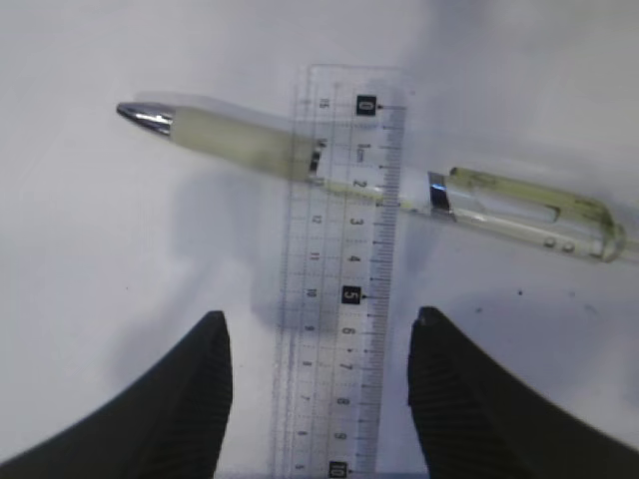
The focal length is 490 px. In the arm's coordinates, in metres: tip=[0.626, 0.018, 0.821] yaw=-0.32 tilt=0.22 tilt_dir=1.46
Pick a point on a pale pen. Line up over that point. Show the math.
Pale pen: at (231, 135)
Spot straight below the gripper: (319, 290)
Gap right in the picture ~ -0.023 m
Gap up in the picture ~ 0.045 m
Picture right, in the arm's axes = (cos(yaw), sin(yaw)) = (cos(-0.32), sin(-0.32)) = (0.949, -0.315)
Picture up, in the arm's axes = (-sin(yaw), cos(yaw)) = (0.315, 0.949)
Move = gap right * picture right + gap up * picture up = -0.023 * (0.949, -0.315) + 0.045 * (0.315, 0.949) = (-0.008, 0.050) m
Goal = tip + move = (0.626, 0.018) + (-0.008, 0.050) = (0.618, 0.068) m
Distance to move = sqrt((-0.008)**2 + 0.050**2) = 0.051 m
Lined up already (within 0.02 m)? 0.051 >= 0.02, so no
